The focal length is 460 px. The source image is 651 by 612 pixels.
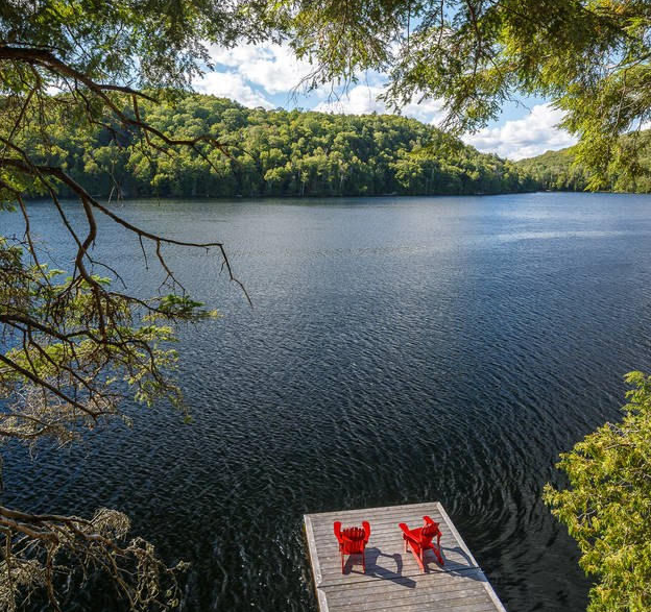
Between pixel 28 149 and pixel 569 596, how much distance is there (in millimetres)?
13308

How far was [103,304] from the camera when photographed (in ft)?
17.9

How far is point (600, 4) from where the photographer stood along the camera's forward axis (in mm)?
4894

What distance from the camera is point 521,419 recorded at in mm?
14492

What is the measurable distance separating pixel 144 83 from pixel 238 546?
30.5 ft

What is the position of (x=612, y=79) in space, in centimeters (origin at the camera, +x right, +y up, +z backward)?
(326, 257, -508)

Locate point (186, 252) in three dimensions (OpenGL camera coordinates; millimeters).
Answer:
(-10310, 3960, -34412)

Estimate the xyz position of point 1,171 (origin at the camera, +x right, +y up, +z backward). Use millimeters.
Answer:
(-4303, 1792, -6210)

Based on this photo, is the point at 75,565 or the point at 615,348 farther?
the point at 615,348

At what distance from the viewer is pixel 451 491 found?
11.6 meters

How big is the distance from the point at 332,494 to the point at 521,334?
13.3 m

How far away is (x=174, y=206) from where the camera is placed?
58766 mm

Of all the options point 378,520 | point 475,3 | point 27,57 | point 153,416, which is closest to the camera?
point 27,57

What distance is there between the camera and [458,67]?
461 cm

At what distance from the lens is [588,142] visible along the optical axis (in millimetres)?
5480

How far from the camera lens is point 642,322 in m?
22.0

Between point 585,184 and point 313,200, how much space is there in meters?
72.2

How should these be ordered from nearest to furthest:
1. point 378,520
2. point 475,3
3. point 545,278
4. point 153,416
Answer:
point 475,3 → point 378,520 → point 153,416 → point 545,278

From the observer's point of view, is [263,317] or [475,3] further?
[263,317]

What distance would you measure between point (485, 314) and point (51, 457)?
19265mm

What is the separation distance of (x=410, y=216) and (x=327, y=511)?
53.5 metres

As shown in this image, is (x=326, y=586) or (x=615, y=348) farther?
(x=615, y=348)

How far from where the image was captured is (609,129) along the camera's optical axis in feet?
17.4
